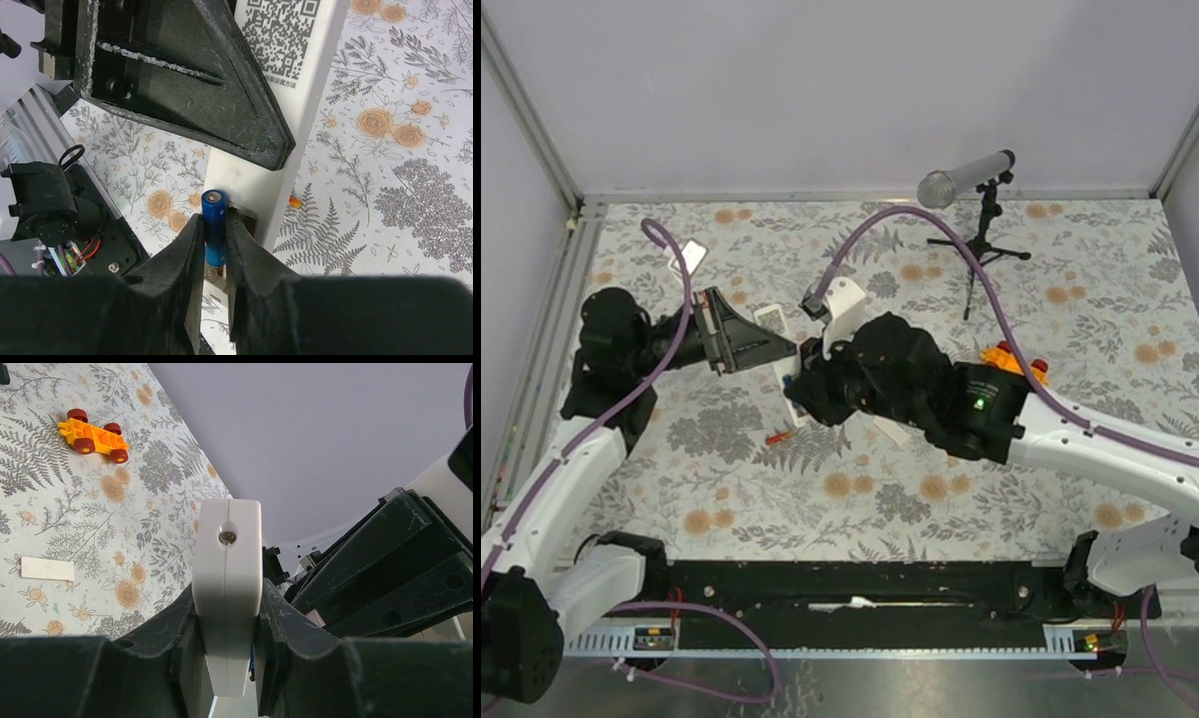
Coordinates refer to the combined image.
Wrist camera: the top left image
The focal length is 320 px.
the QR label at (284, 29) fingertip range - 8 centimetres
